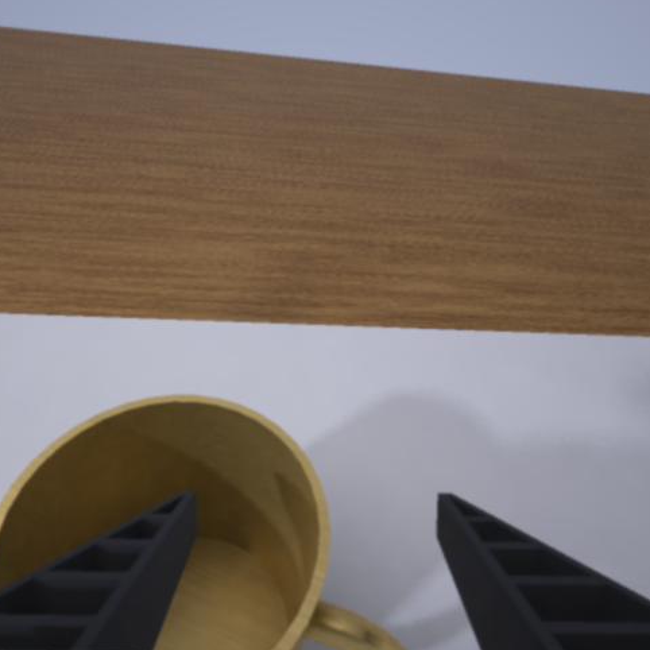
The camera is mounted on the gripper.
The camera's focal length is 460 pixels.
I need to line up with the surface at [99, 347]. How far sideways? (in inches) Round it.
Left by 6 inches
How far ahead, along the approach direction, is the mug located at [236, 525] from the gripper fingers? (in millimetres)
72 millimetres
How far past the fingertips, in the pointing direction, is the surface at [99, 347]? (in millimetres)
185 millimetres
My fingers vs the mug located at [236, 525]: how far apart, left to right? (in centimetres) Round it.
Left by 4 centimetres
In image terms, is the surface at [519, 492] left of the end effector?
No
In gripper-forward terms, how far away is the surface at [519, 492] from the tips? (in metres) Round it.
0.13 metres
